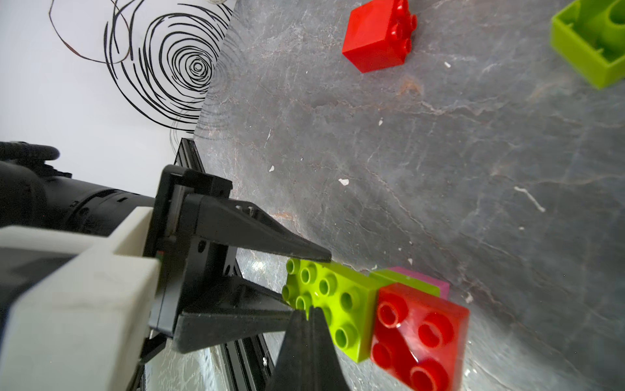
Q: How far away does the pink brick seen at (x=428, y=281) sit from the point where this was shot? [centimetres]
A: 12.7
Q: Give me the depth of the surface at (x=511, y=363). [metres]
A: 0.107
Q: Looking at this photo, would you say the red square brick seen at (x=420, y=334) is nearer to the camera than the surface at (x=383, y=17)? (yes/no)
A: yes
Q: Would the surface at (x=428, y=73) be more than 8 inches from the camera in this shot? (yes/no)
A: no
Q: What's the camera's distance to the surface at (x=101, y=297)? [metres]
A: 0.053
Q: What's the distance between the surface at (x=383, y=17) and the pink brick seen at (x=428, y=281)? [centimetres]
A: 16.3
